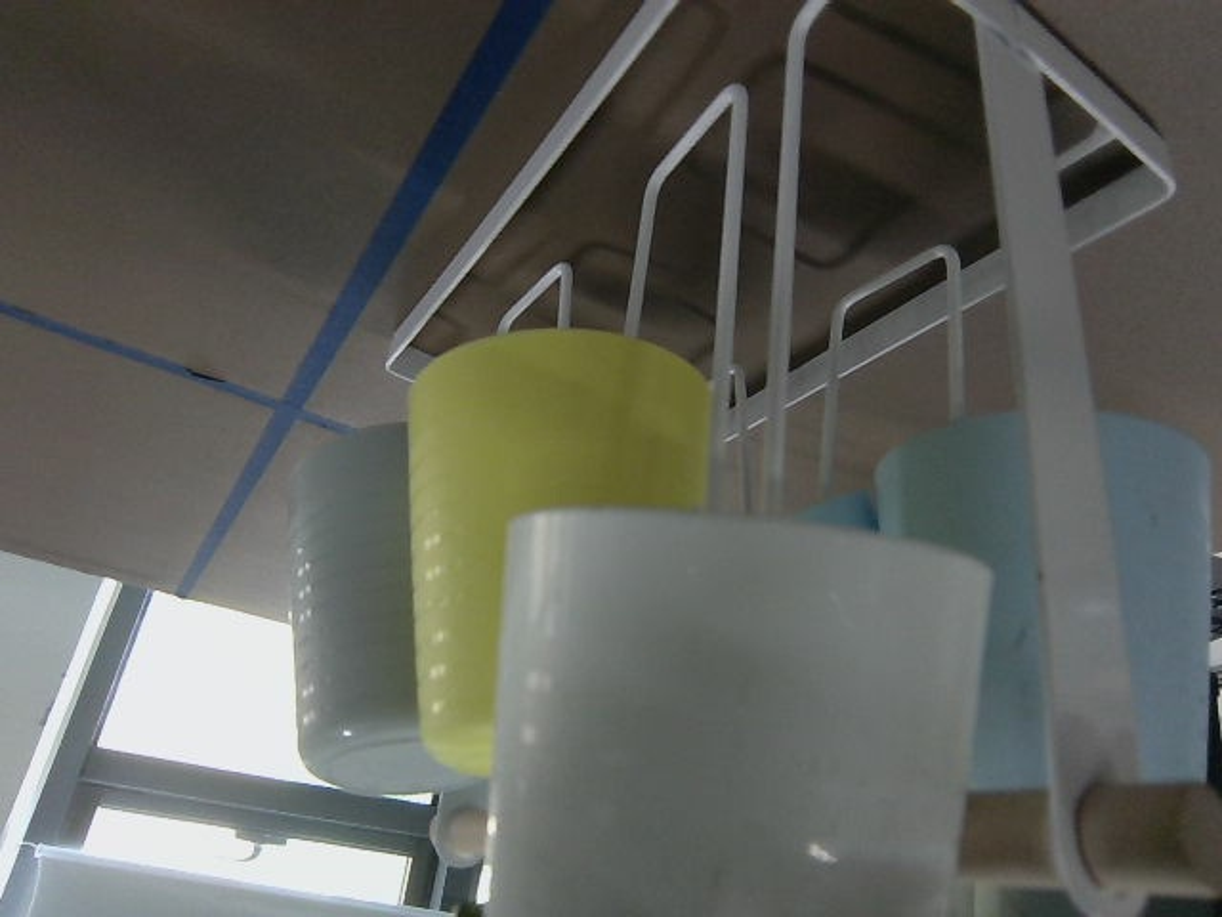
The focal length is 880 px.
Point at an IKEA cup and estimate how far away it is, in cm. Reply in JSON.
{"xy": [747, 726], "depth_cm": 10.0}
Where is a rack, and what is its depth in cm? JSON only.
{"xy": [1041, 287], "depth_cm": 16.0}
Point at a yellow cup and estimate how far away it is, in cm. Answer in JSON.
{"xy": [550, 430], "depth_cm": 17.5}
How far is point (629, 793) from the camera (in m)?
0.102
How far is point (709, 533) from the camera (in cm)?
10.4
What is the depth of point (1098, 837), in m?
0.114
